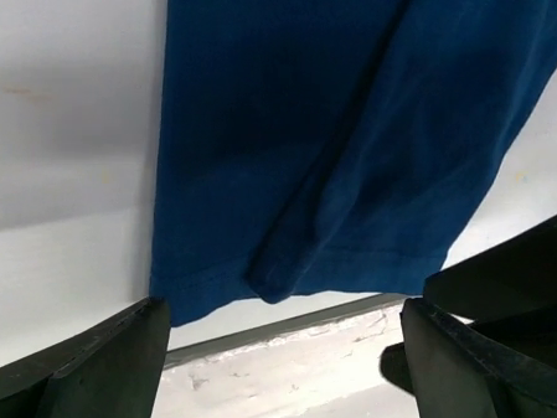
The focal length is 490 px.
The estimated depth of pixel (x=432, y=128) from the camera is 20.7 cm.
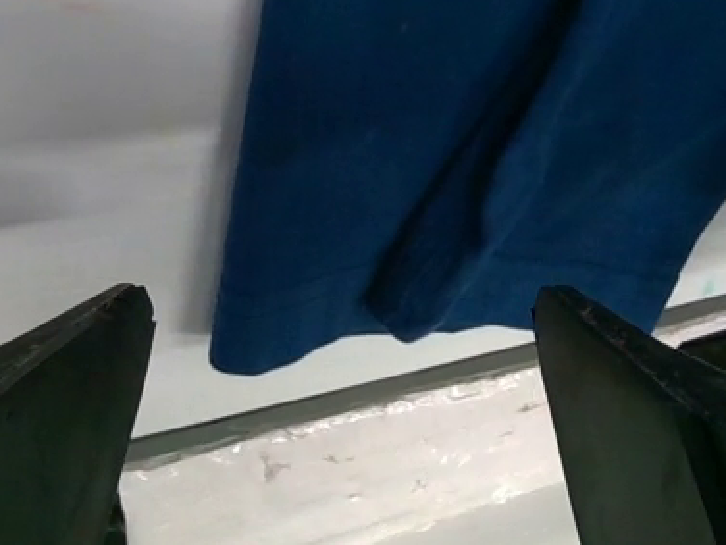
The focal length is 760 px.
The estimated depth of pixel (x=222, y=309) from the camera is 18.8 cm.
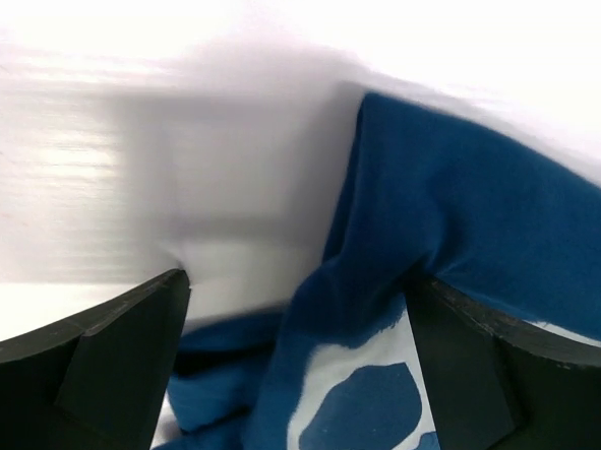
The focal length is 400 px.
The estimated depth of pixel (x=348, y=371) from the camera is 16.0 cm.
